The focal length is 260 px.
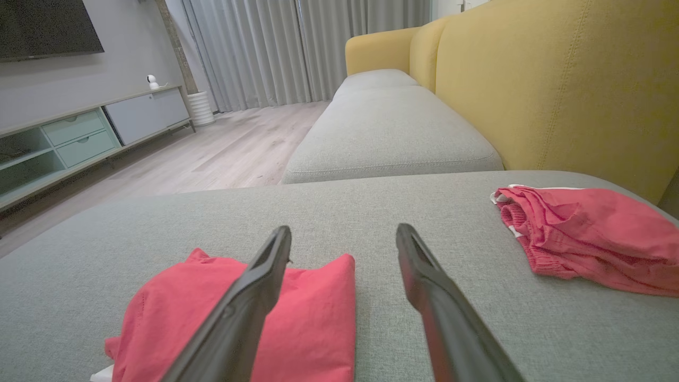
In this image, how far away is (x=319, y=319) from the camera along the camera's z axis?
194mm

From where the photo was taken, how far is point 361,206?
0.372 metres

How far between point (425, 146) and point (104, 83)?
291.2cm

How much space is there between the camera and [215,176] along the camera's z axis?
163.4 cm

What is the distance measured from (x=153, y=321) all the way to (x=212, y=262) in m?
0.085

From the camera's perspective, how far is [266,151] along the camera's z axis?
1939mm

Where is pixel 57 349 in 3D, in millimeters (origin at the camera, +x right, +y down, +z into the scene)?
(-281, 137, 241)

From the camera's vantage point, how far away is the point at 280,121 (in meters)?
2.769

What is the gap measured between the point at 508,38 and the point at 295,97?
3419mm

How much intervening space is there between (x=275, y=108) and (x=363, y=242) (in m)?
3.642

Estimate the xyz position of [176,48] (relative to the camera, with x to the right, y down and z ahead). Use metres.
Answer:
(-1.823, -1.821, 2.836)

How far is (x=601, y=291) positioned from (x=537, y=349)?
3.67 inches

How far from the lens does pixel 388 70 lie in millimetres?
2216

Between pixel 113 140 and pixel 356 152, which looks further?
pixel 113 140

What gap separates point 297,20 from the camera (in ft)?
10.307

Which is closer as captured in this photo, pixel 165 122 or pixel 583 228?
pixel 583 228

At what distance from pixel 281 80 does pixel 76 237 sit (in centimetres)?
363.0

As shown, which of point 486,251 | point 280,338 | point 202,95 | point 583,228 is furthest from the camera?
point 202,95

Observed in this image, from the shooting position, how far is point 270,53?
11.076 feet

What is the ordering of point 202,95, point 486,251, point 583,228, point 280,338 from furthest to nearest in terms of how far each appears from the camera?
point 202,95 > point 486,251 > point 583,228 > point 280,338

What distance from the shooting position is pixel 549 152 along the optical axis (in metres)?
0.513

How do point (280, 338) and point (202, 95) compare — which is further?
point (202, 95)

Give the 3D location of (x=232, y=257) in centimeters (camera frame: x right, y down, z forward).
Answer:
(-12.9, 5.4, 31.2)
